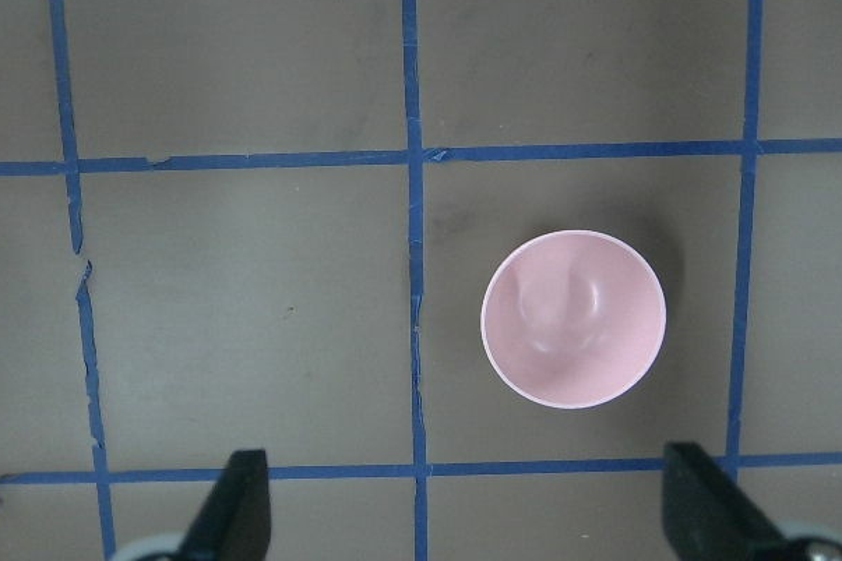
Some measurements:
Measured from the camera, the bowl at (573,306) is 47.0 cm away.
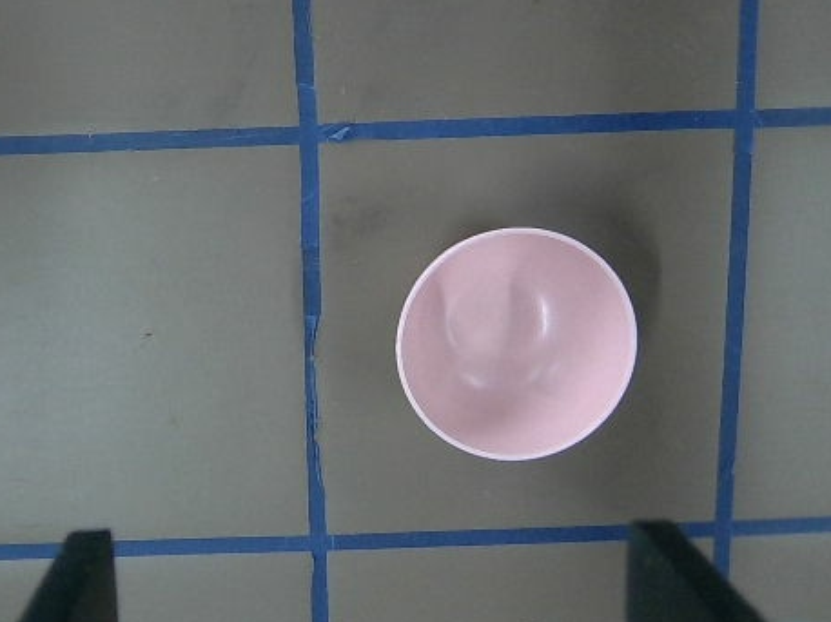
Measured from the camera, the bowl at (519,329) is 46.9 cm away.
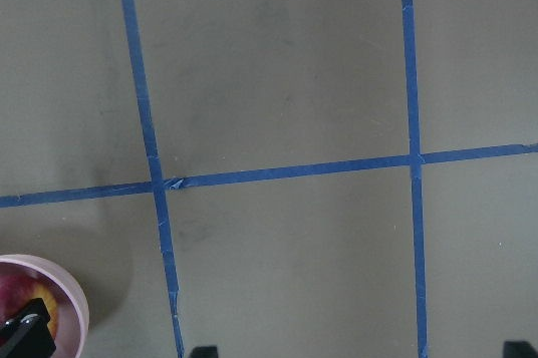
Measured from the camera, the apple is 37.7 cm away.
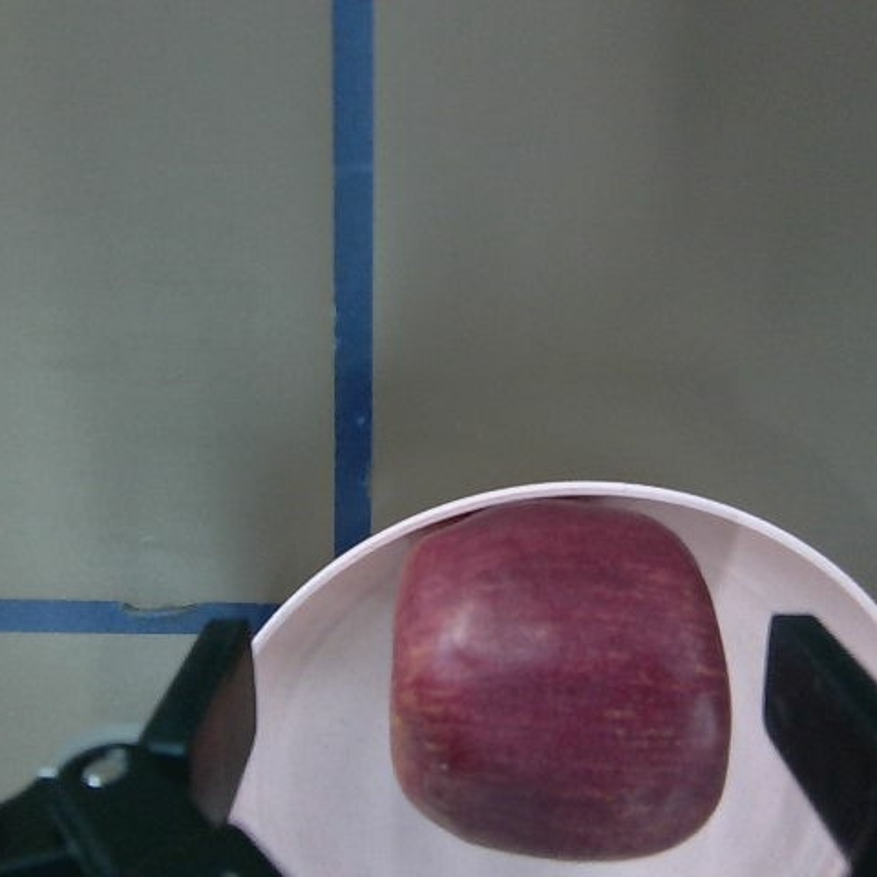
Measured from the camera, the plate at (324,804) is 24.2 cm away.
